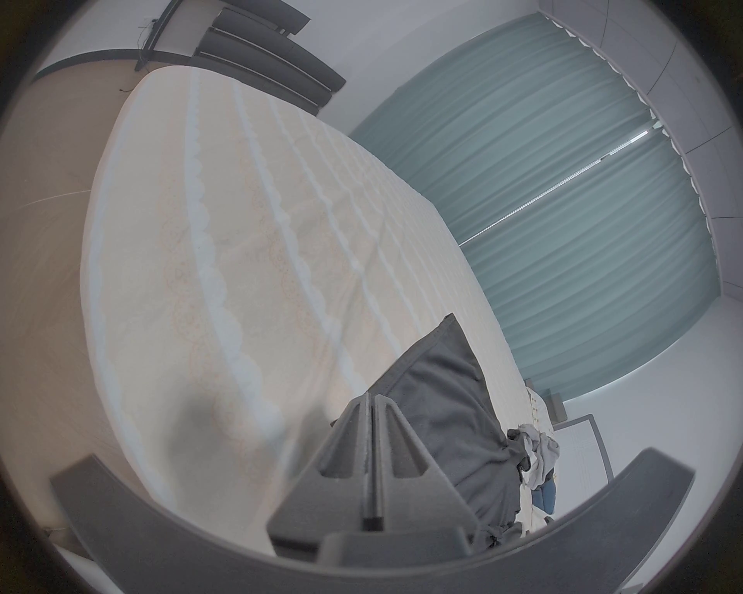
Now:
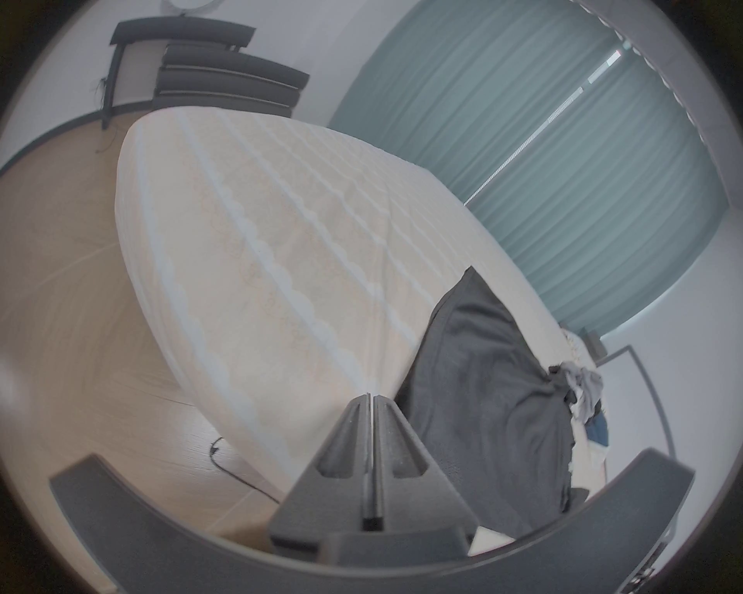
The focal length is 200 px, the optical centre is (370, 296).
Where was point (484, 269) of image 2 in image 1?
[464, 318]
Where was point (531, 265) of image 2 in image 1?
[510, 319]
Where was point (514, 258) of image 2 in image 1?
[494, 308]
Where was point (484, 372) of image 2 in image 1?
[439, 441]
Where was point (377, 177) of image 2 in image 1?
[378, 197]
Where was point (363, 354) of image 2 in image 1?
[292, 410]
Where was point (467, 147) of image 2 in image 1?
[476, 191]
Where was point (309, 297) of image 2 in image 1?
[241, 322]
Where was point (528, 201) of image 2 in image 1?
[521, 256]
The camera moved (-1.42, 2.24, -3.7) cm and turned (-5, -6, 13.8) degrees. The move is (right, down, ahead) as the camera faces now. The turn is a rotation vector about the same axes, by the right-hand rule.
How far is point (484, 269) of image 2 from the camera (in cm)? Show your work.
In image 1: (464, 318)
Lens distortion: too large to triangulate
Depth ≈ 50.0 cm
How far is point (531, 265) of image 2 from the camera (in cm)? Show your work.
In image 1: (510, 319)
Lens distortion: too large to triangulate
Depth ≈ 131.8 cm
